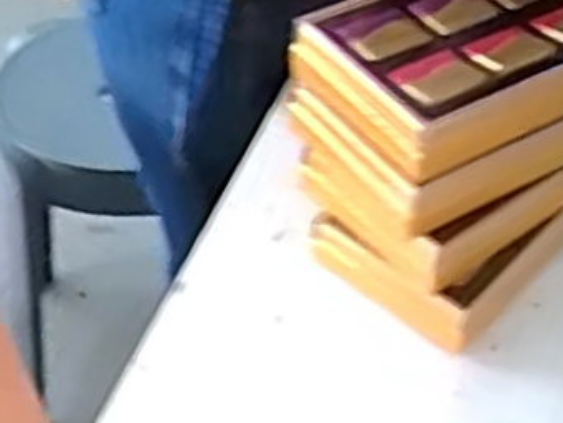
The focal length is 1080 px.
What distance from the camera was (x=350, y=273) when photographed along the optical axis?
0.62 m

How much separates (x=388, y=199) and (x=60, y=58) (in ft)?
2.82

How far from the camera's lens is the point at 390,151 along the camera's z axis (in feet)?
1.76

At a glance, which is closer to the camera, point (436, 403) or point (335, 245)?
point (436, 403)

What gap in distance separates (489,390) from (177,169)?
312 mm

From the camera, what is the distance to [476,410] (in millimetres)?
558

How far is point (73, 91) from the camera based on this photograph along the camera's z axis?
132.1 centimetres

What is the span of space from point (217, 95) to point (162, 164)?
0.275ft

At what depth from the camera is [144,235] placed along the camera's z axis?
165.9 cm

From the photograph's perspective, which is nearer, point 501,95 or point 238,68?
point 501,95

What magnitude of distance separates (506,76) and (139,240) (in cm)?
118.4

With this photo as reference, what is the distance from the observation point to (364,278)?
0.62 metres

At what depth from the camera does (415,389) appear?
1.864 ft

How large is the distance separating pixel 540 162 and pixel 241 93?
23.6 centimetres

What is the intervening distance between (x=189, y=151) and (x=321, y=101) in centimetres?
22.1

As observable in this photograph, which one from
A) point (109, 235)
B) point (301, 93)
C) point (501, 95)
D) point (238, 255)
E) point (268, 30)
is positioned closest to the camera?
point (501, 95)

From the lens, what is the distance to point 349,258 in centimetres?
61.7

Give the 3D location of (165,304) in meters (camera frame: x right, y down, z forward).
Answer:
(-0.065, 0.052, 0.608)

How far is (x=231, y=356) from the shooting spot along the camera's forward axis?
0.59 metres

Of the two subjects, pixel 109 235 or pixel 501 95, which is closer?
pixel 501 95

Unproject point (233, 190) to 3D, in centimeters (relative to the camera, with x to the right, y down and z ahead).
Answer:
(-3.0, -1.3, 67.5)

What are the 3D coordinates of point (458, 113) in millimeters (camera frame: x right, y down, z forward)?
(85, -47, 516)

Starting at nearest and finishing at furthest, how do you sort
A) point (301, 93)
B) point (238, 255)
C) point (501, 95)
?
point (501, 95)
point (301, 93)
point (238, 255)
